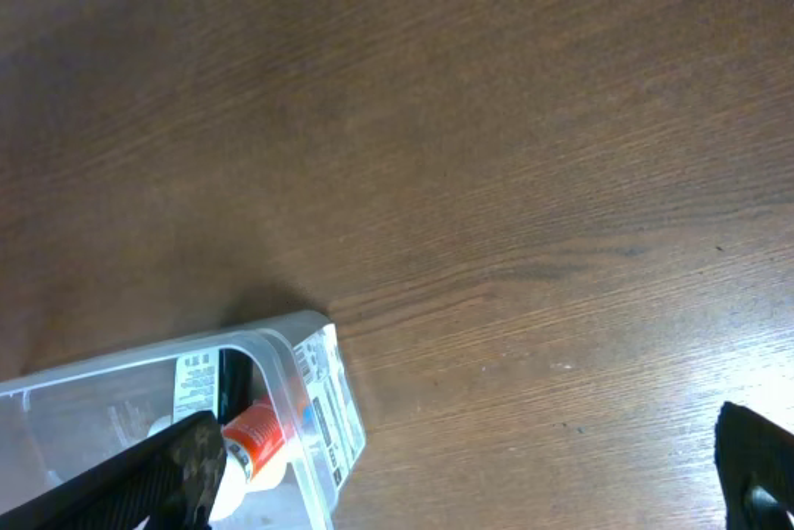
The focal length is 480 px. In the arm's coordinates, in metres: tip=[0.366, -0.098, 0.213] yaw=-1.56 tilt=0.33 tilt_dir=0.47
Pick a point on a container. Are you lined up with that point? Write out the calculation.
Container: at (71, 412)
Where the gripper would land: (504, 272)
Gap right in the image ≈ -0.351 m
Gap up in the image ≈ -0.127 m
Image right, in the arm's axes = (cos(yaw), sin(yaw)) = (cos(-1.56), sin(-1.56)) = (0.011, -1.000)
Image up, in the arm's axes = (-sin(yaw), cos(yaw)) = (1.000, 0.011)
Move = gap right × image right + gap up × image up = -0.351 × (0.011, -1.000) + (-0.127) × (1.000, 0.011) = (-0.131, 0.350) m
Goal = tip + move = (0.366, -0.098) + (-0.131, 0.350) = (0.235, 0.252) m
Distance to move = √((-0.131)² + 0.350²) = 0.374 m
Lined up (within 0.02 m)? 0.374 ≥ 0.02, so no
